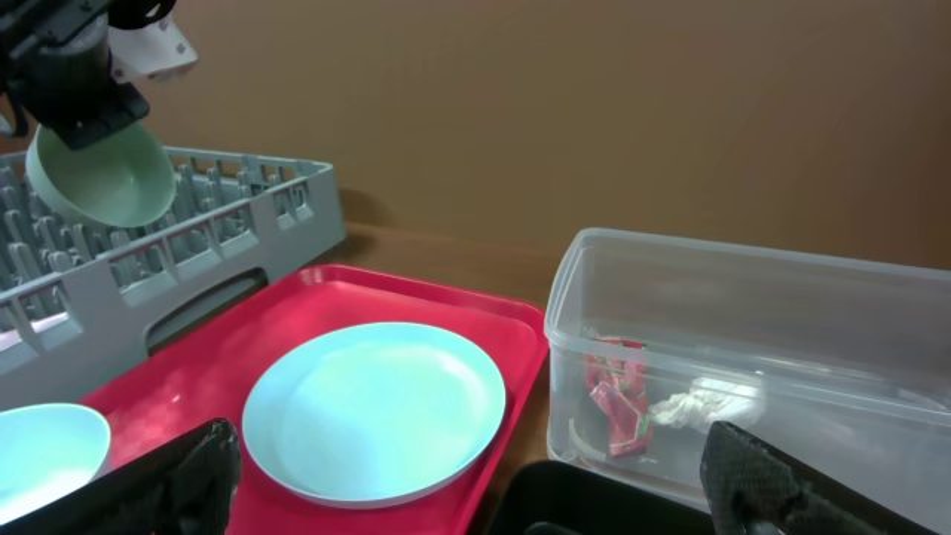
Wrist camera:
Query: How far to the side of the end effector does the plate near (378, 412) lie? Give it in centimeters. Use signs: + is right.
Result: -7.0
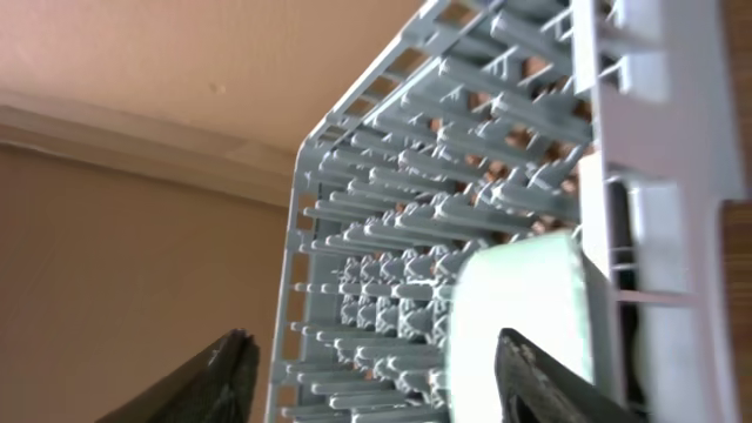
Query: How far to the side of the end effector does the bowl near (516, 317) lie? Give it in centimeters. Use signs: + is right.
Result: 5.4
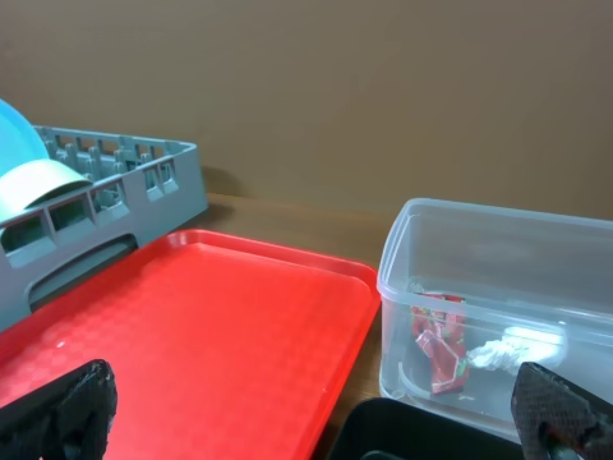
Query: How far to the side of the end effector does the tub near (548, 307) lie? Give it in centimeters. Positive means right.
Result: 23.7
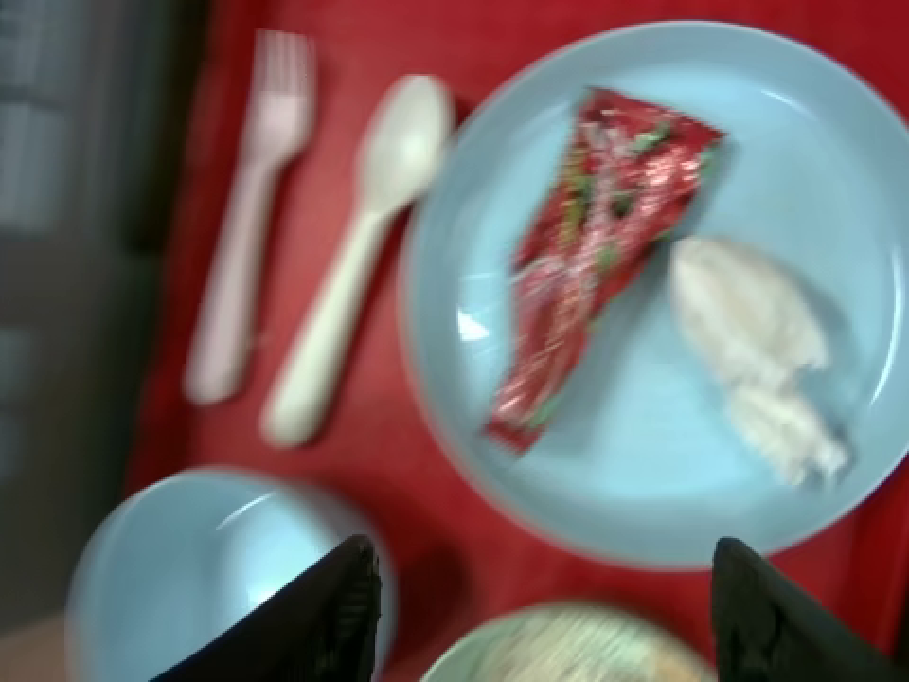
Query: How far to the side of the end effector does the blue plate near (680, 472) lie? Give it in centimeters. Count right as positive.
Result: 4.9
